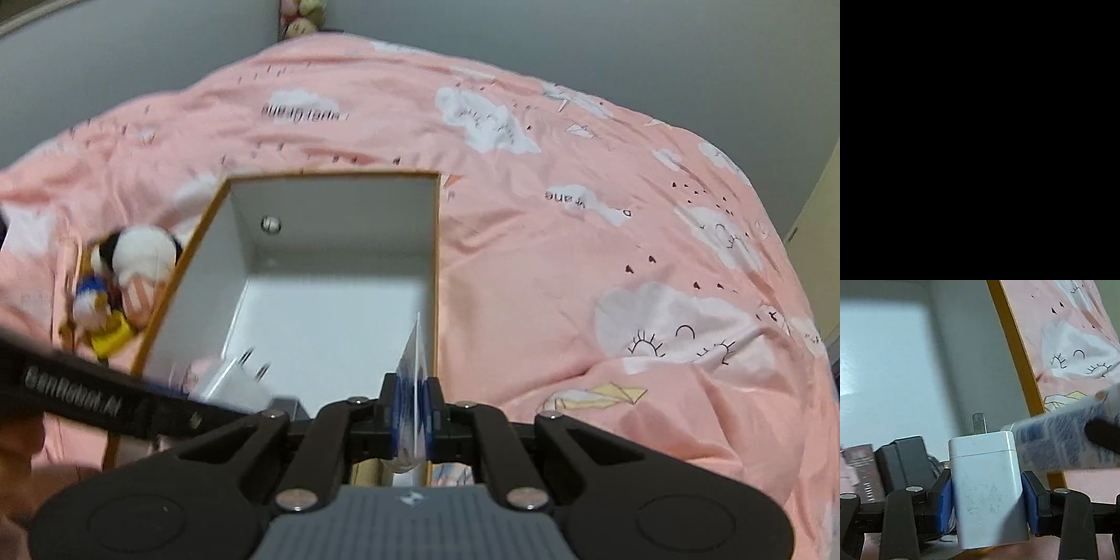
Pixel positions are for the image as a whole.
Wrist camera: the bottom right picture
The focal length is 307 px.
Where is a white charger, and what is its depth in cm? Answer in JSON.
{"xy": [987, 491], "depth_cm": 12.6}
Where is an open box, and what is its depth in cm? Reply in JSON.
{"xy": [1013, 344], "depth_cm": 27.1}
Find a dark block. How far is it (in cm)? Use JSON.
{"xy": [904, 465], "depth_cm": 20.9}
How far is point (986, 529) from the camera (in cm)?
12.2
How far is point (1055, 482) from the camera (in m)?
0.25
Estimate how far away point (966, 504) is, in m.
0.12
